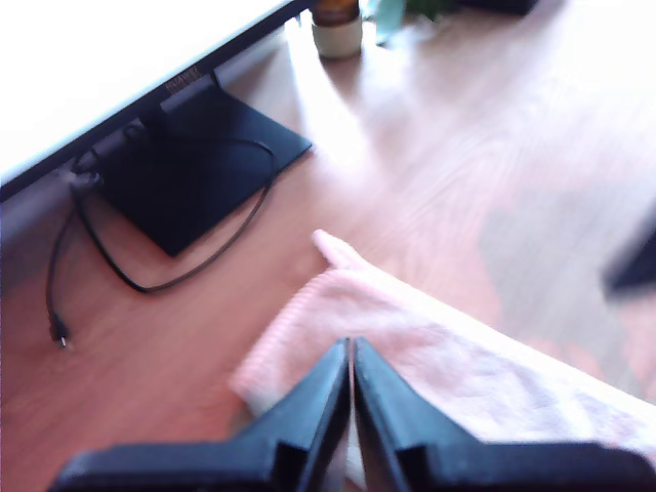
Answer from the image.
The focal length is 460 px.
I want to know how far the towel seen at (461, 359) is from the camera. [cm]
Answer: I'd estimate 32.4cm.
Depth to the surface at (311, 316), please. [cm]
Answer: It's 35.9cm away.
whats closer to the camera the surface at (344, 27) or the surface at (501, 221)
Answer: The surface at (501, 221) is the nearer one.
Depth of the surface at (236, 246) from the viewer? [cm]
Answer: Looks like 41.0cm.
